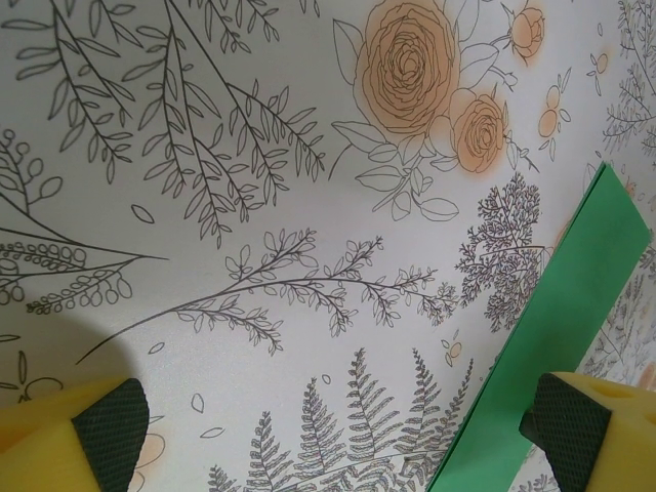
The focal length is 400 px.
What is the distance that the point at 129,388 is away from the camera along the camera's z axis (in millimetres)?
87

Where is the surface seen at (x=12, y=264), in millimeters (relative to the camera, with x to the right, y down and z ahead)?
(-62, 4, 77)

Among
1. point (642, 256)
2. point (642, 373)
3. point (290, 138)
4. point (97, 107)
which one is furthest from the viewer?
point (642, 373)

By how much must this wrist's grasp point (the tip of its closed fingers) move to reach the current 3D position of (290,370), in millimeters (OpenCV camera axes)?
(-15, 4, 30)

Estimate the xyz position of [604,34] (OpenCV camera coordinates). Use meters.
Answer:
(0.115, -0.090, 0.167)

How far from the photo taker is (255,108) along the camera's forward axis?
3.73 inches

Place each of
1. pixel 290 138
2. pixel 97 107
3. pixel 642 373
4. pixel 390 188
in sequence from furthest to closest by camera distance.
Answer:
pixel 642 373
pixel 390 188
pixel 290 138
pixel 97 107

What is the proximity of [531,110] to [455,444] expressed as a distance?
0.520 ft

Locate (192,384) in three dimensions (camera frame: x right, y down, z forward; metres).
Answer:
(-0.037, 0.037, 0.107)

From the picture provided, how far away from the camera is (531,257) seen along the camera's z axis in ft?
0.613

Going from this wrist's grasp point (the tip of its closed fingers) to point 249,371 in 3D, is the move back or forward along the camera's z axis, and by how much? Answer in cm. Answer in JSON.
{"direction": "forward", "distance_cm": 2.2}

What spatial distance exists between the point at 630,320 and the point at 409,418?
0.756ft

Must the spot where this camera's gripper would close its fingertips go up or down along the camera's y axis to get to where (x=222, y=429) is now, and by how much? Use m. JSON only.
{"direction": "down", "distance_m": 0.019}

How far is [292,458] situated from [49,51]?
0.432ft

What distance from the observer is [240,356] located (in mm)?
112

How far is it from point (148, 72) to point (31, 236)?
0.040 metres

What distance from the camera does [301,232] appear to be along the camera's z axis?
0.367 ft

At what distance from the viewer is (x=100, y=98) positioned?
77mm

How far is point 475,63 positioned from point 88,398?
0.463ft

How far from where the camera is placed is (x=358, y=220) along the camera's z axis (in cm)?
12.2

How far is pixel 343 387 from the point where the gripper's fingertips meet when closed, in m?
0.049

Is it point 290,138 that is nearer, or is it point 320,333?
point 290,138

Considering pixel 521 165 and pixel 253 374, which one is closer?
pixel 253 374

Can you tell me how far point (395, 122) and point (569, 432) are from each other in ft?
0.293

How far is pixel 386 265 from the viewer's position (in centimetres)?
13.5

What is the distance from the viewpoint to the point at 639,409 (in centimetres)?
7.0

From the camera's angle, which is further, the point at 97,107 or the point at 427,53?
the point at 427,53
